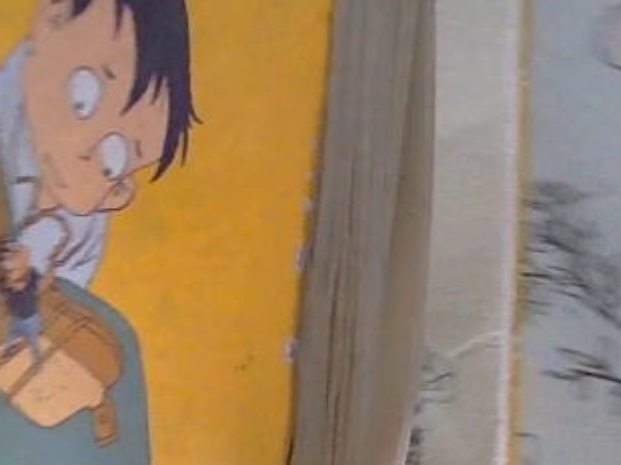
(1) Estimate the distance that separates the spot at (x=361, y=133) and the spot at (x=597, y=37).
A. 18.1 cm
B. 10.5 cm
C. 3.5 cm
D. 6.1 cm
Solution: C. 3.5 cm
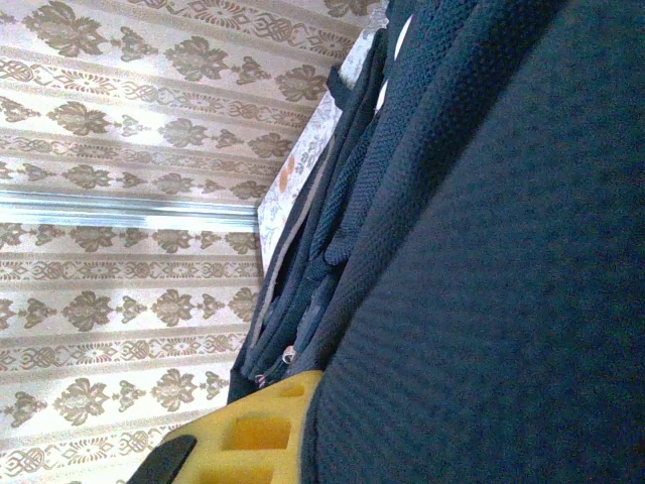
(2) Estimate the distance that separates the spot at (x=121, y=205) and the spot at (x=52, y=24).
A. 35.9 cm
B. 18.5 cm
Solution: A. 35.9 cm
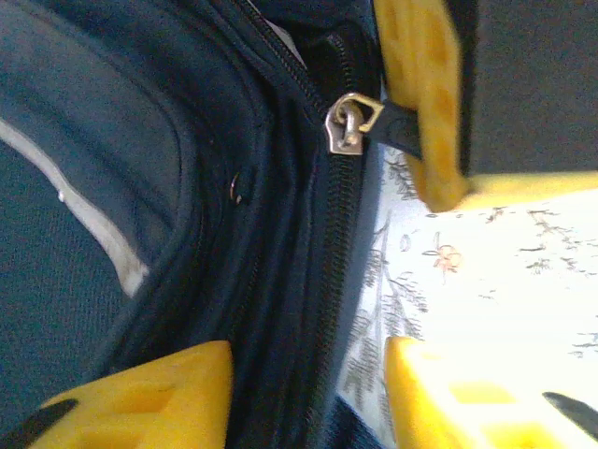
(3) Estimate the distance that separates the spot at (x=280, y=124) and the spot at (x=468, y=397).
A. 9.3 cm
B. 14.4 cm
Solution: A. 9.3 cm
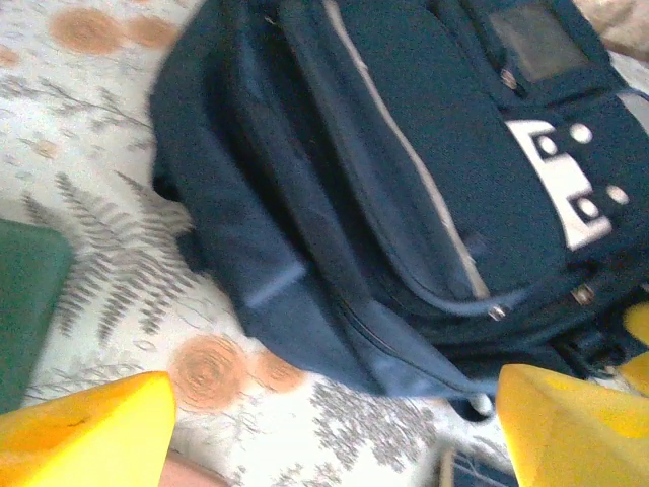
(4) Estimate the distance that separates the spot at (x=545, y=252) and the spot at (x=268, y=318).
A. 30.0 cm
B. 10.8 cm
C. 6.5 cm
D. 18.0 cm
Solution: D. 18.0 cm
